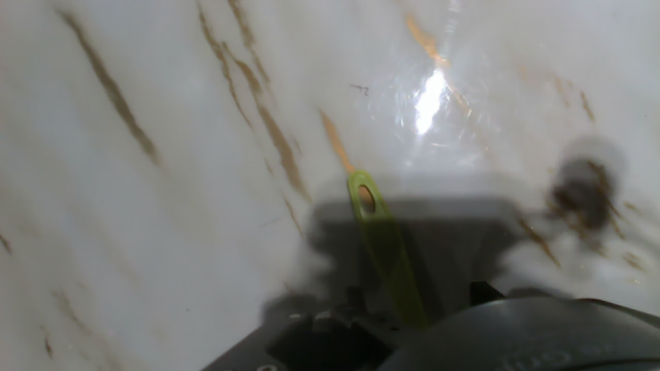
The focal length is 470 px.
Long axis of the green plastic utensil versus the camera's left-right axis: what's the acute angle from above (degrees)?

around 70°

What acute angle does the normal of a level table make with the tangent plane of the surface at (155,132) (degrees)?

around 90°

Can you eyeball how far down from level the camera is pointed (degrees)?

around 83°

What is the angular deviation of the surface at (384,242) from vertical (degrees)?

around 90°

